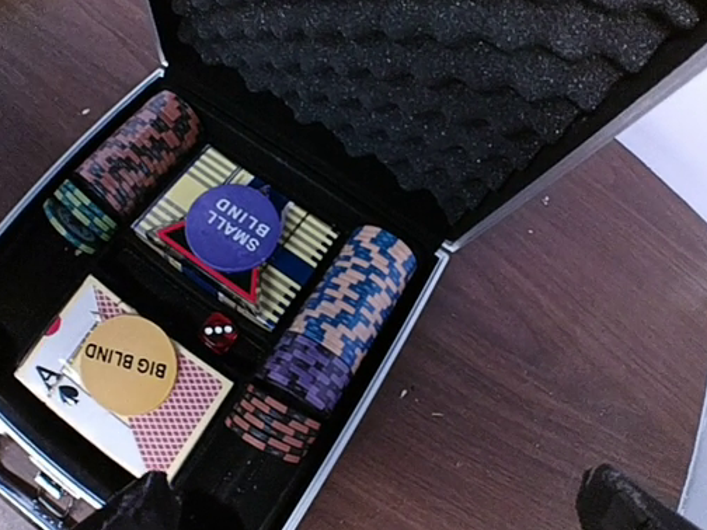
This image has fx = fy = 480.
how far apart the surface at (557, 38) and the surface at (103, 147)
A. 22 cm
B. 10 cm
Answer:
A
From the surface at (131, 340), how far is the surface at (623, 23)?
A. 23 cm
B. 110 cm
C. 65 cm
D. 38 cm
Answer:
A
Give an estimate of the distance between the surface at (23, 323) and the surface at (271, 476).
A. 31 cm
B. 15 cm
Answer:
B
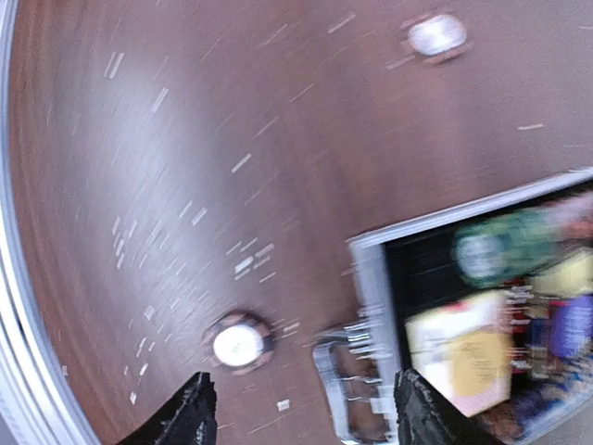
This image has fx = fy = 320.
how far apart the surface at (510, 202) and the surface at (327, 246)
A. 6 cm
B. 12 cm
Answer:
B
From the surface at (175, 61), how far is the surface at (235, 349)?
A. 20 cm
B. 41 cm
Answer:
A
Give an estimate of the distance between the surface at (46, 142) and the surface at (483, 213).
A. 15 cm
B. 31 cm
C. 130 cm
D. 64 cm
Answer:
B
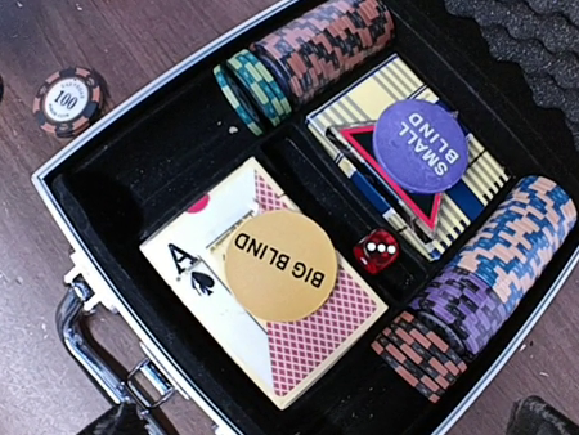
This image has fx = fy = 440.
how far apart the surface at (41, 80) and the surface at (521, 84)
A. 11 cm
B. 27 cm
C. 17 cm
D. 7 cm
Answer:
B
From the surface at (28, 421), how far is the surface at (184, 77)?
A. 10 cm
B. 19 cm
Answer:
B
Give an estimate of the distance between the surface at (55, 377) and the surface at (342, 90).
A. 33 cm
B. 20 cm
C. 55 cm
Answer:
B
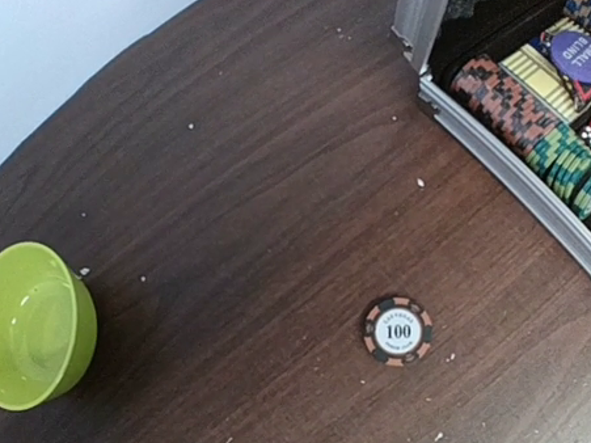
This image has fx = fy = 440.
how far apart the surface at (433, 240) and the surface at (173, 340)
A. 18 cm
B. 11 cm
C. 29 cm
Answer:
A
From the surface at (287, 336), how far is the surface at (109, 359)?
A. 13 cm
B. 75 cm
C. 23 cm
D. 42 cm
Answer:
A
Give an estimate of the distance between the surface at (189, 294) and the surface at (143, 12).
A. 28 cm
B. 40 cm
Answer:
A
